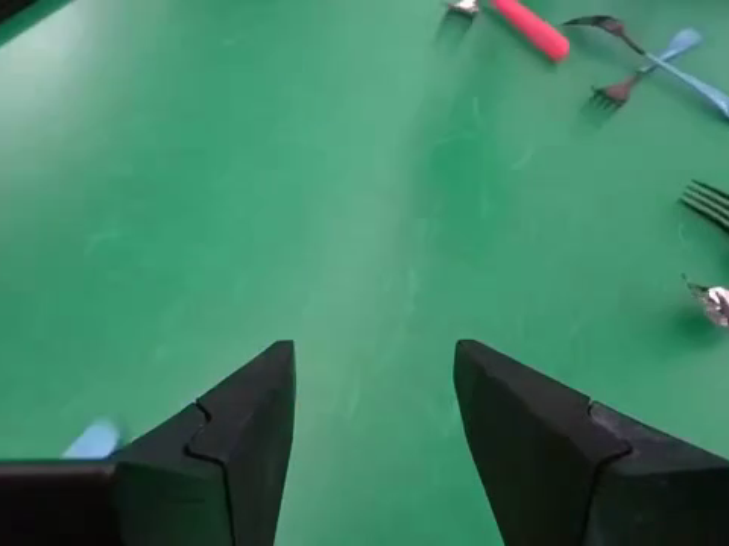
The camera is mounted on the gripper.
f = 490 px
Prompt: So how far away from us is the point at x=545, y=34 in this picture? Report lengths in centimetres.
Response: about 43 centimetres

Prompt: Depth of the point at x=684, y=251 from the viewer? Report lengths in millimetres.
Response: about 328 millimetres

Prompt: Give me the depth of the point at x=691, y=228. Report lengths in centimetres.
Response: about 34 centimetres

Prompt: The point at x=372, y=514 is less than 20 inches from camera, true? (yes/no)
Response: yes

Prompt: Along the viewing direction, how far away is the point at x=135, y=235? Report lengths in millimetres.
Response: about 291 millimetres

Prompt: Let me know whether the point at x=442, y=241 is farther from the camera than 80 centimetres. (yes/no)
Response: no

